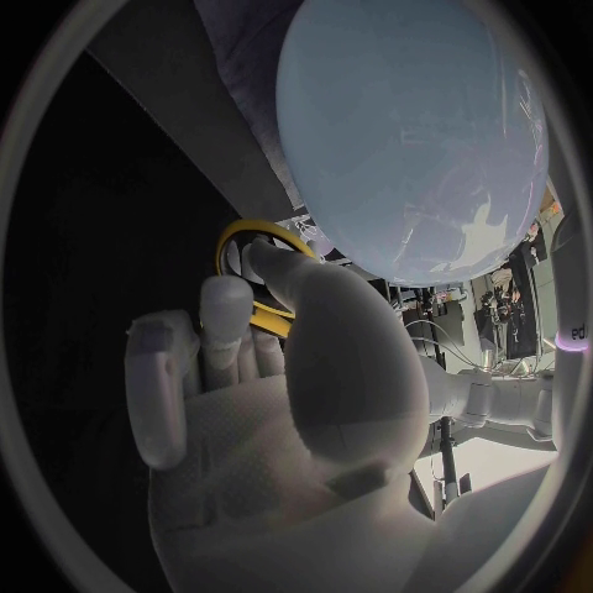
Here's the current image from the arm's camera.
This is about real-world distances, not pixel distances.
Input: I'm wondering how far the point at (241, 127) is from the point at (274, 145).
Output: approx. 45 mm
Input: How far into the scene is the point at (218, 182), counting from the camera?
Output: approx. 214 mm
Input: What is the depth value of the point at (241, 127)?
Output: approx. 154 mm
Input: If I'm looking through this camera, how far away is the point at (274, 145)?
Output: approx. 177 mm
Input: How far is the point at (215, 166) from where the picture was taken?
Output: approx. 190 mm
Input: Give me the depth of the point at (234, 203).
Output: approx. 256 mm
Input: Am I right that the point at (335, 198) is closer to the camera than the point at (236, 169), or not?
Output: yes
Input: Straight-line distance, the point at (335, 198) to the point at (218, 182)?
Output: approx. 218 mm
